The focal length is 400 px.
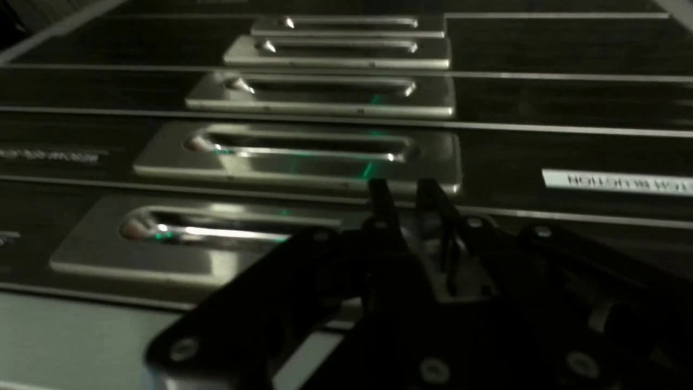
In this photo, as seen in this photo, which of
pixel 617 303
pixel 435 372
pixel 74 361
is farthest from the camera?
pixel 74 361

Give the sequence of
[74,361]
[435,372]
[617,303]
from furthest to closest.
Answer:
[74,361] > [617,303] > [435,372]

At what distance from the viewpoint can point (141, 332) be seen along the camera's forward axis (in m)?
0.17

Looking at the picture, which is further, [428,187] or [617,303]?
[428,187]

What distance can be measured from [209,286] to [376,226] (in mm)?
91

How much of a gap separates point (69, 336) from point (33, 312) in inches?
0.98

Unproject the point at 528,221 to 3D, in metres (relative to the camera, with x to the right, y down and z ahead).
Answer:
(0.083, 0.011, 0.182)

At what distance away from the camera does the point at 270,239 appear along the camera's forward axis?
0.634 feet

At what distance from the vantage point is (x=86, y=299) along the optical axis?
0.18 m

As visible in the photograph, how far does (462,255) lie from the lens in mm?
119

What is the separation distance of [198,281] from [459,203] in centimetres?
12.7

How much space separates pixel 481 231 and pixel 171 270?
138 millimetres

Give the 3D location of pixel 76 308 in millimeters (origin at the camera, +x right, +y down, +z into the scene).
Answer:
(-121, 50, 178)

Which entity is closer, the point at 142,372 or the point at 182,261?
the point at 142,372

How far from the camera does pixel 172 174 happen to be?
8.96 inches

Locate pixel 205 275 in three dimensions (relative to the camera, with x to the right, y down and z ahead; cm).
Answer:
(-6.4, 3.6, 18.0)

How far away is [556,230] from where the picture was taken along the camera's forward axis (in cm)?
12.3

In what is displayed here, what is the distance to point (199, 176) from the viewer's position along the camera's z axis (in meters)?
0.23

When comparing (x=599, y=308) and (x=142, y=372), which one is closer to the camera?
(x=142, y=372)

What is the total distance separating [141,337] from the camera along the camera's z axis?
0.17 meters

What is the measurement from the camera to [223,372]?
0.275ft

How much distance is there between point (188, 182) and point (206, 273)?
66mm
